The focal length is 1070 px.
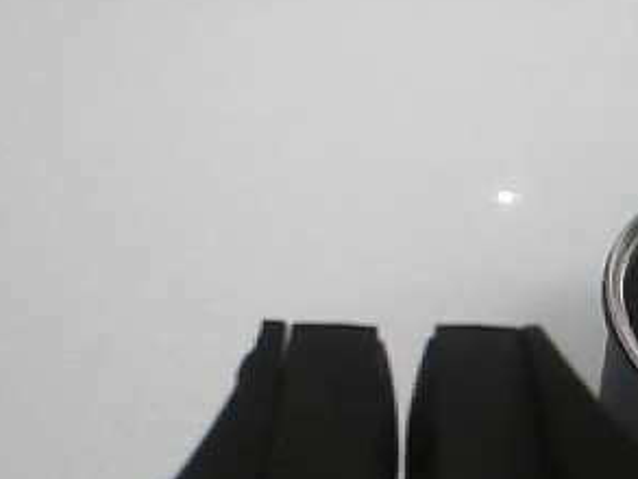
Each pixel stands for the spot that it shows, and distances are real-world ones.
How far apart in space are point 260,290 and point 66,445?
11.9cm

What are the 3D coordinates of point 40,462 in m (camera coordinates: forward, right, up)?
(0.466, -0.113, -0.091)

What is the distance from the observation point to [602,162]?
617 millimetres

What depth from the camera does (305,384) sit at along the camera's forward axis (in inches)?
4.27

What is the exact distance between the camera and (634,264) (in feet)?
1.342

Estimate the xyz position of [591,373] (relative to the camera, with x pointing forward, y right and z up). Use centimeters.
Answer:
(48.8, 12.4, -6.1)

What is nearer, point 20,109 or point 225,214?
point 225,214

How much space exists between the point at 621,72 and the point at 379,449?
2.098 ft

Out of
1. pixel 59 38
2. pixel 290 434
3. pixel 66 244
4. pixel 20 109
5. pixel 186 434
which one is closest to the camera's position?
pixel 290 434

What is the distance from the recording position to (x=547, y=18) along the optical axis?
0.758m

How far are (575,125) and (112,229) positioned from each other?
0.283 m

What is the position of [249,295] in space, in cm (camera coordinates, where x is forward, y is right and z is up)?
(54.1, -3.4, -2.7)

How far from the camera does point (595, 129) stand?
2.111ft

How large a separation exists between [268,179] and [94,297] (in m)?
0.124

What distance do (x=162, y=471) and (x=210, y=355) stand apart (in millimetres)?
66

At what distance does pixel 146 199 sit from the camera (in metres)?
0.607

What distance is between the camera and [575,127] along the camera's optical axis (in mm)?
647

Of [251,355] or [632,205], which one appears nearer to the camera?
[251,355]

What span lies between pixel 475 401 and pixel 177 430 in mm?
381

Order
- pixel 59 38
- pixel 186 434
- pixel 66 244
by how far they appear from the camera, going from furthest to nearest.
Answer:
pixel 59 38 > pixel 66 244 > pixel 186 434

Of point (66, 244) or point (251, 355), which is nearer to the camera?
point (251, 355)

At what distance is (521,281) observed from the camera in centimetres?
53.7

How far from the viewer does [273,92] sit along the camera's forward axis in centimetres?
69.2
